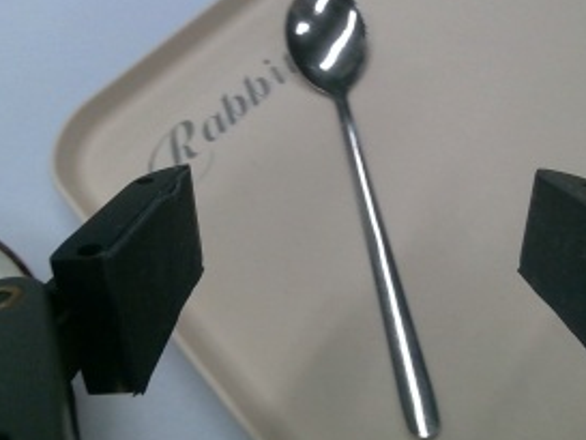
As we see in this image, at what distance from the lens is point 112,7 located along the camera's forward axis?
0.881 ft

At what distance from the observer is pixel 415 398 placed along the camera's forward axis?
0.14 metres

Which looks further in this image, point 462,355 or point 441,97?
point 441,97

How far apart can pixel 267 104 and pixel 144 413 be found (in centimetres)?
13.0

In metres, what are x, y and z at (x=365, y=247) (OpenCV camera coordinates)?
(0.027, 0.010, 0.167)

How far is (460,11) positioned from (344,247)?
12.6 cm

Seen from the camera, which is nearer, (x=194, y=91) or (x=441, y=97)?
(x=441, y=97)

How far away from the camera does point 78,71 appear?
0.25 metres

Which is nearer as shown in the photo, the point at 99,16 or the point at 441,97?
the point at 441,97

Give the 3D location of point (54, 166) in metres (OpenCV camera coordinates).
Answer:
(-0.100, -0.023, 0.203)

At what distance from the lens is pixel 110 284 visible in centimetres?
7.4

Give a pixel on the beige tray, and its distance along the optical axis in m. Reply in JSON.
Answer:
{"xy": [572, 80], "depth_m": 0.176}

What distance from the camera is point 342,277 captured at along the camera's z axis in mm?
164

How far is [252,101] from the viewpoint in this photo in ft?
0.69

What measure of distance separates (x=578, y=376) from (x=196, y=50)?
0.21 m

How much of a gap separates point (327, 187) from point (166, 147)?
77 millimetres

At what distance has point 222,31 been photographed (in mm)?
233

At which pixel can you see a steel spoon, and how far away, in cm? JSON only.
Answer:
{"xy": [370, 217], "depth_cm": 17.1}

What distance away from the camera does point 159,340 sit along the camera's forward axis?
8.9cm
